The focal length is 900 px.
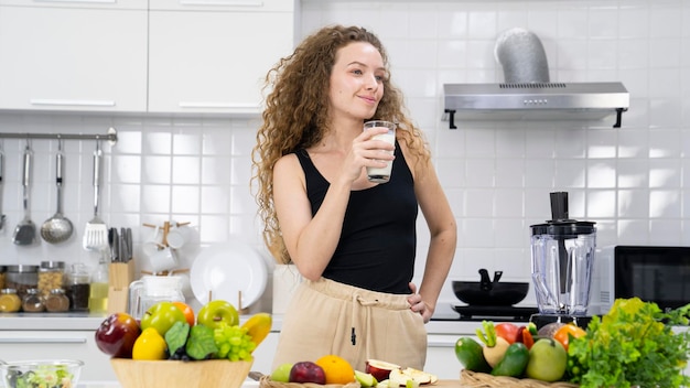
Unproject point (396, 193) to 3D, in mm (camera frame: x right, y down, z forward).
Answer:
(128, -1, 2254)

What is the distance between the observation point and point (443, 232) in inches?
97.7

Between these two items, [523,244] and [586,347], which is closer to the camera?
[586,347]

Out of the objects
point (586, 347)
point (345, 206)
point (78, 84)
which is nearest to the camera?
point (586, 347)

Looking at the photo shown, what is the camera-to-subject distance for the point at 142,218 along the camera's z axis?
12.9ft

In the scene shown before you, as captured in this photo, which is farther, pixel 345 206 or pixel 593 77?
pixel 593 77

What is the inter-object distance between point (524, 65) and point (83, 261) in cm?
206

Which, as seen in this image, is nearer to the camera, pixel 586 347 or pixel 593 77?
pixel 586 347

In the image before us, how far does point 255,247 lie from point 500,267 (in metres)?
1.07

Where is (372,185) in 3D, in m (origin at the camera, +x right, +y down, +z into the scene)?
(0.07, -0.02, 2.24)

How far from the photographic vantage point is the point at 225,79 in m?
3.61

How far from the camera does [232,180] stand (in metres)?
3.95

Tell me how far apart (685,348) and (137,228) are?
2.95 meters

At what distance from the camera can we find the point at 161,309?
54.5 inches

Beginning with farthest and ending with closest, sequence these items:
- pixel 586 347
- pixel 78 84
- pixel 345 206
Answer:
pixel 78 84
pixel 345 206
pixel 586 347

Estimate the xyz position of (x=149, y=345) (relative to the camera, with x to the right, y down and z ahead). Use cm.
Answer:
(-29, 22, 133)

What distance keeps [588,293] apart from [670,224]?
6.22 ft

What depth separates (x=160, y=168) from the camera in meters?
3.96

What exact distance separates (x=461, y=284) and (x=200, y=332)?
7.32 feet

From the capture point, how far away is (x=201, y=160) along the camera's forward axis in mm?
3959

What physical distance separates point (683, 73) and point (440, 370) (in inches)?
68.0

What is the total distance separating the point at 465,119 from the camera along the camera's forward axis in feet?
12.7

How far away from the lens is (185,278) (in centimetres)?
380
